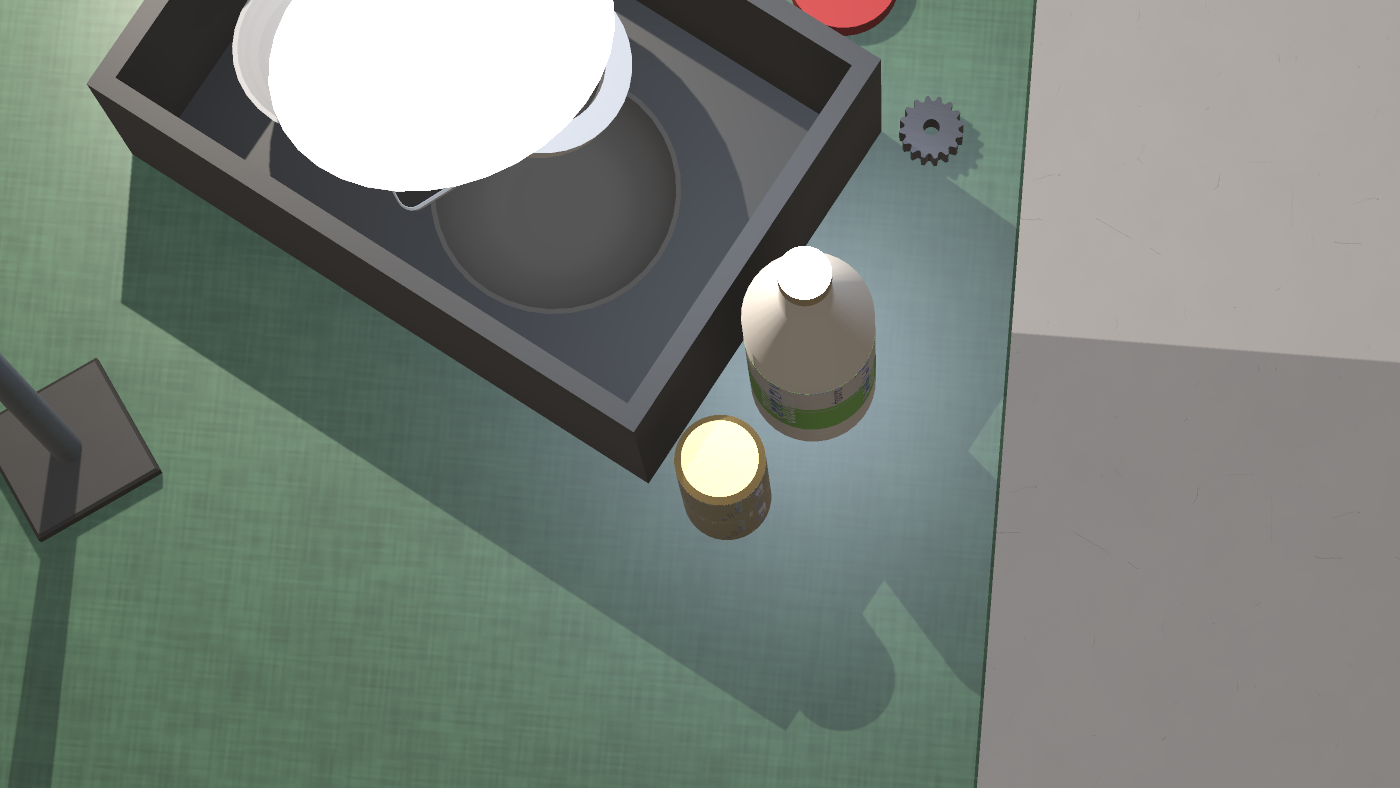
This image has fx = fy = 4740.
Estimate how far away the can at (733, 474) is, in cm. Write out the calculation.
Real size ≈ 5.1 cm
Opposite edges: (680, 488), (767, 466)
Size in the image = √((767 − 680)² + (488 − 466)²) = 90 px
Depth = focal length × real size / size in the image = 4740 × 5.1 / 90 = 268.6 cm
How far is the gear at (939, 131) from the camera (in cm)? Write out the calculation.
Real size ≈ 3.7 cm
Opposite edges: (900, 128), (961, 133)
Size in the image = √((961 − 900)² + (133 − 128)²) = 61 px
Depth = focal length × real size / size in the image = 4740 × 3.7 / 61 = 287.5 cm
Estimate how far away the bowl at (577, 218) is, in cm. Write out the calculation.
Real size ≈ 14.4 cm
Opposite edges: (468, 280), (677, 163)
Size in the image = √((677 − 468)² + (280 − 163)²) = 240 px
Depth = focal length × real size / size in the image = 4740 × 14.4 / 240 = 284.4 cm
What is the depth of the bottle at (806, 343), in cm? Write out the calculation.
Real size ≈ 7.4 cm
Opposite edges: (745, 346), (875, 341)
Size in the image = √((875 − 745)² + (346 − 341)²) = 130 px
Depth = focal length × real size / size in the image = 4740 × 7.4 / 130 = 269.8 cm
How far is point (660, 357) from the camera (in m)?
2.71
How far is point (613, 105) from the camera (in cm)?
282.5
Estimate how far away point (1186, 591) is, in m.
3.75
